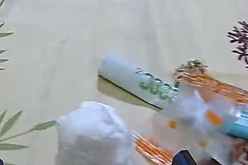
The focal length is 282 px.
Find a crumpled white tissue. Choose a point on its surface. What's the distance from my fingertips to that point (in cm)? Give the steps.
Where the fingertips would meet: pixel (86, 161), depth ≈ 13.1 cm
Crumpled white tissue: pixel (93, 153), depth ≈ 12.4 cm
Ahead = object depth - fingertip depth = 12.4 - 13.1 = -0.7 cm
Right of the fingertips ≈ 0.3 cm
Down from the fingertips ≈ -0.5 cm
Distance = √(ahead² + right² + down²) = √((-0.7)² + 0.3² + (-0.5)²) = 0.9 cm
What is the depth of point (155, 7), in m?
0.28
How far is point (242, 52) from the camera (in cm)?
24.2
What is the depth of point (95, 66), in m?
0.21
